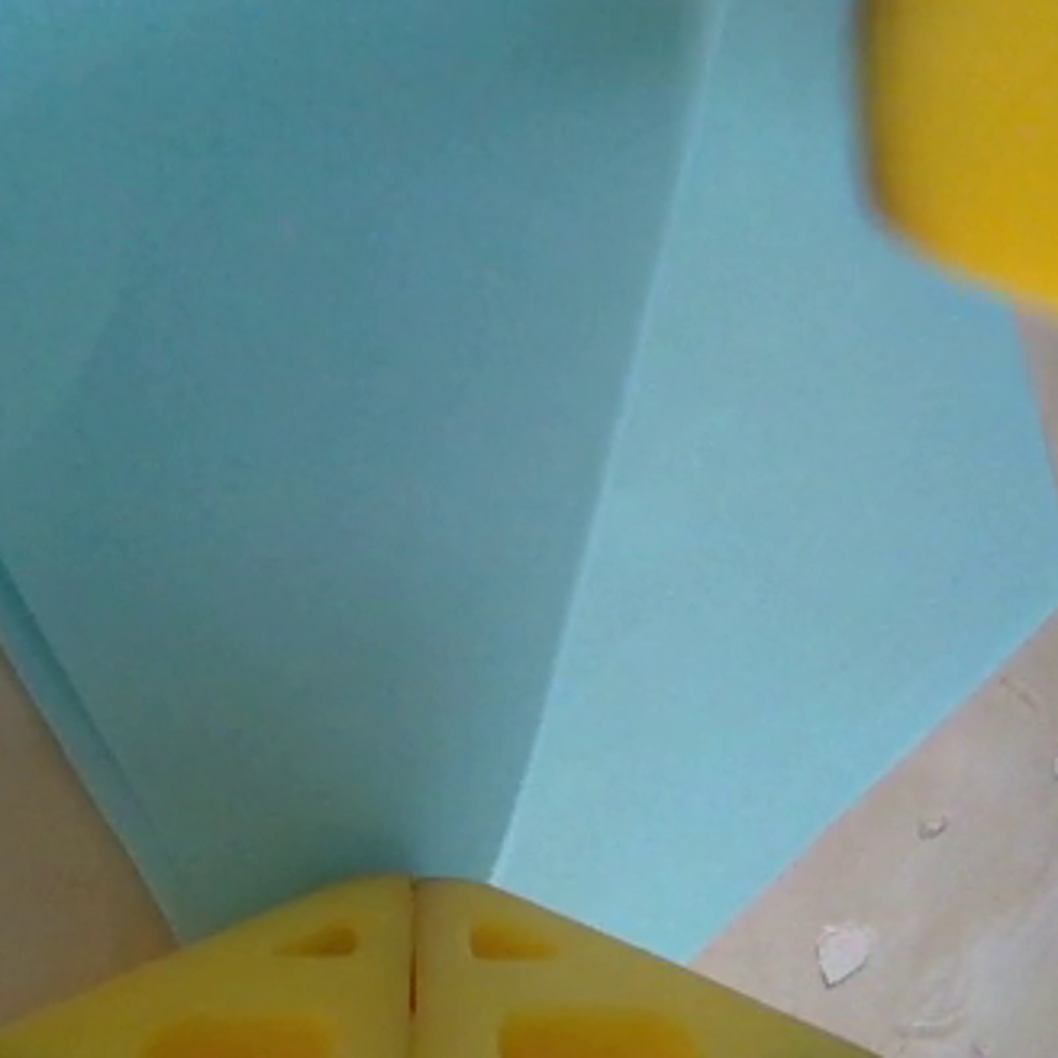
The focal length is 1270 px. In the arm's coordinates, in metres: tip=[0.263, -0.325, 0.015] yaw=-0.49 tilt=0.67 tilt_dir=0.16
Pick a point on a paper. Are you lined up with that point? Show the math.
Paper: pixel (224, 98)
Where the gripper would land if it went straight down: (399, 936)
Gap right in the image ≈ -0.015 m
Gap up in the image ≈ 0.059 m
Image right, in the arm's axes = (cos(yaw), sin(yaw)) = (cos(-0.49), sin(-0.49)) = (0.882, -0.471)
Image up, in the arm's axes = (-sin(yaw), cos(yaw)) = (0.471, 0.882)
Move = gap right · image right + gap up · image up = -0.015 · (0.882, -0.471) + 0.059 · (0.471, 0.882) = (0.015, 0.059) m
Target = tip + move = (0.263, -0.325) + (0.015, 0.059) = (0.278, -0.266) m
Distance to move = √(0.015² + 0.059²) = 0.061 m
Lined up (within 0.02 m)? 0.061 ≥ 0.02, so no
